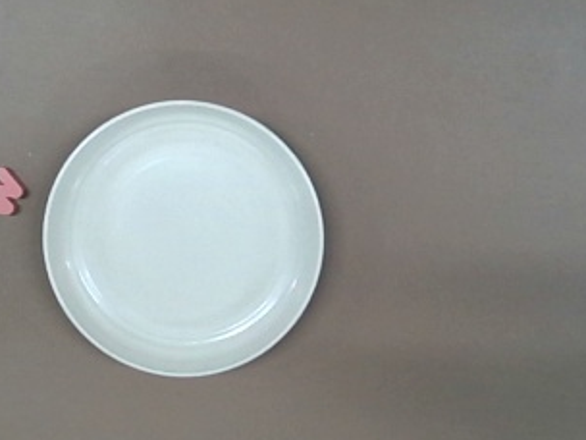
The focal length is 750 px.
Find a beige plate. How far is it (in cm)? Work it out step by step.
Location: (184, 236)
Edges: (43, 239), (324, 239)
Size in pixels = 324 − 43 = 281 px
Physical size ≈ 20.3 cm
Depth = focal length × physical size ÷ size in pixels = 750 × 20.3 ÷ 281 = 54.2 cm
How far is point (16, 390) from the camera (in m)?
0.577
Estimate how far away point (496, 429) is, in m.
0.570
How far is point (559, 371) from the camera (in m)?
0.563
